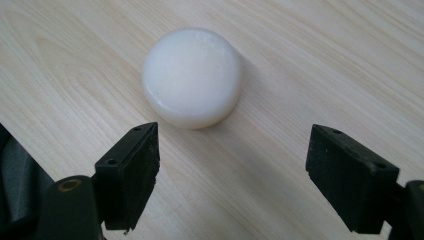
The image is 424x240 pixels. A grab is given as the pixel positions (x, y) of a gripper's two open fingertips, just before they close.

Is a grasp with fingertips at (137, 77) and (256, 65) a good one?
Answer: Yes

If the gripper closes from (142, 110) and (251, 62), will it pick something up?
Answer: Yes

